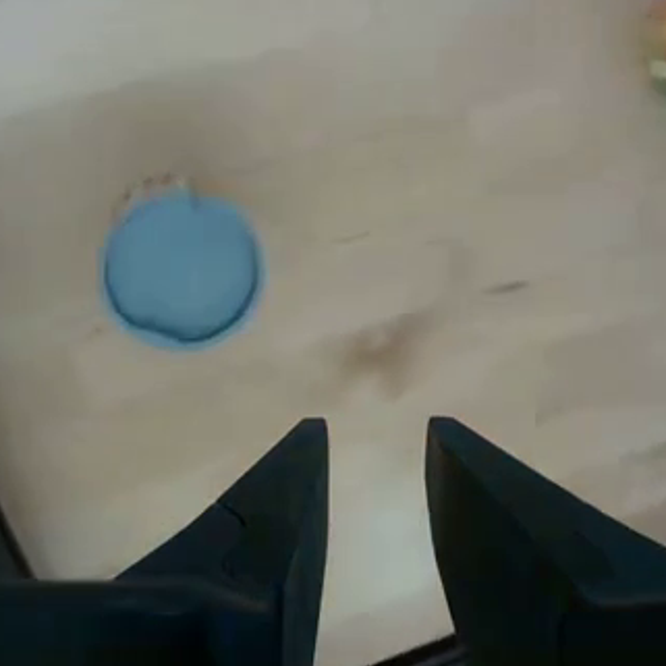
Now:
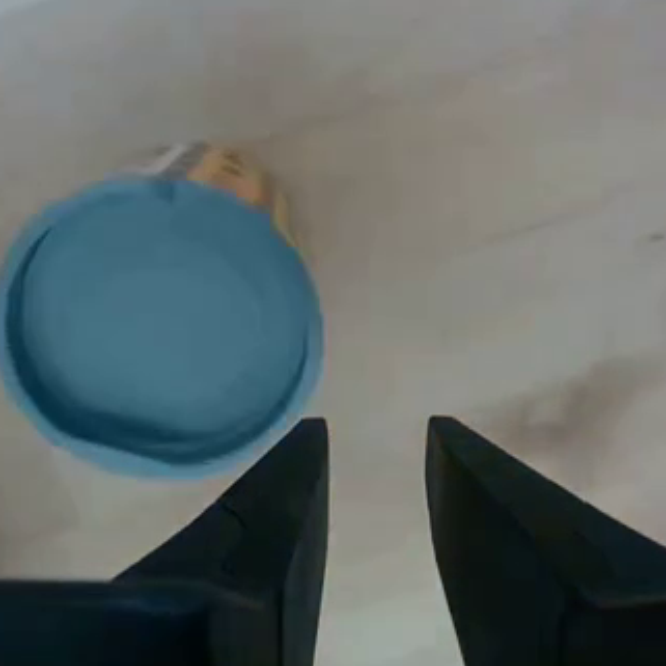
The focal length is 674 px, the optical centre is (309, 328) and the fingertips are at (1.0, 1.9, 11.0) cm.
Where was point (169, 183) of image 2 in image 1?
[188, 196]
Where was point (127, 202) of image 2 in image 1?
[167, 204]
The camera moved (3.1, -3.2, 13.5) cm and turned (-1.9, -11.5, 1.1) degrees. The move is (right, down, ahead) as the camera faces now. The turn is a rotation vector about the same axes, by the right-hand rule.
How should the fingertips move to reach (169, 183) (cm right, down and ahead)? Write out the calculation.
Same point in image 1: (188, 196)
Lens distortion: small
Without the rotation = (188, 196) rotated by (1.9, 11.5, -1.1) degrees = (322, 176)
Parallax in x = 322 - 169 = 153 px
Pixels from centre = 322 - 309 = 13 px
Depth = (focal length * move right - pixels from centre * move ahead) / parallax = (674 * 3.1 - 13 * 13.5) / 153 = (2089.4 - 175.5) / 153 = 1913.9 / 153 = 12.5 cm
Right of the camera = (x - centre x) * depth / focal length = (169 - 309) * 12.5 / 674 = -2.6 cm
Down from the camera = (y - centre y) * depth / focal length = (183 - 328) * 12.5 / 674 = -2.7 cm
From the fingertips = (right, down, depth) - fingertips = (-2.6, -2.7, 12.5) - (1.0, 1.9, 11.0) = (-3.6, -4.6, 1.5) cm
Between the fingers? no
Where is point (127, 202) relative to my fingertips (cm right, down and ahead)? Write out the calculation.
Same point in image 1: (167, 204)
Lens distortion: small
Without the rotation = (167, 204) rotated by (1.9, 11.5, -1.1) degrees = (301, 185)
Parallax in x = 301 - 127 = 174 px
Pixels from centre = 301 - 309 = -8 px
Depth = (focal length * move right - pixels from centre * move ahead) / parallax = (674 * 3.1 - (-8) * 13.5) / 174 = (2089.4 - (-108)) / 174 = 2197.4 / 174 = 12.6 cm
Right of the camera = (x - centre x) * depth / focal length = (127 - 309) * 12.6 / 674 = -3.4 cm
Down from the camera = (y - centre y) * depth / focal length = (202 - 328) * 12.6 / 674 = -2.4 cm
From the fingertips = (right, down, depth) - fingertips = (-3.4, -2.4, 12.6) - (1.0, 1.9, 11.0) = (-4.4, -4.3, 1.6) cm
Between the fingers? no
